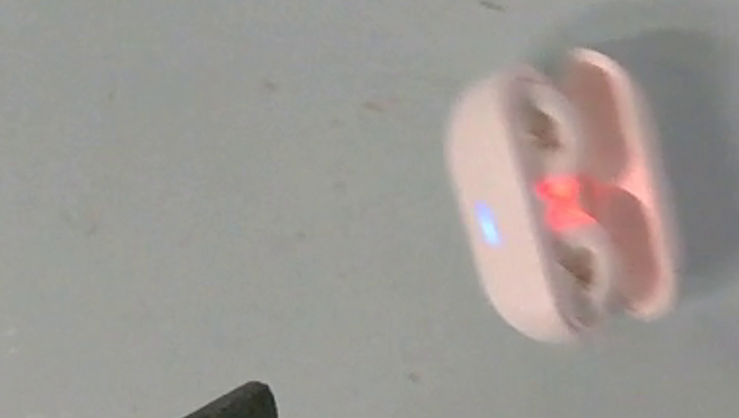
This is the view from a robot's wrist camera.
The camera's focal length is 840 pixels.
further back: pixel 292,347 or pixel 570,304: Pixel 292,347
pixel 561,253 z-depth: 19.5 cm
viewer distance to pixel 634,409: 21.5 cm
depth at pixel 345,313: 23.8 cm
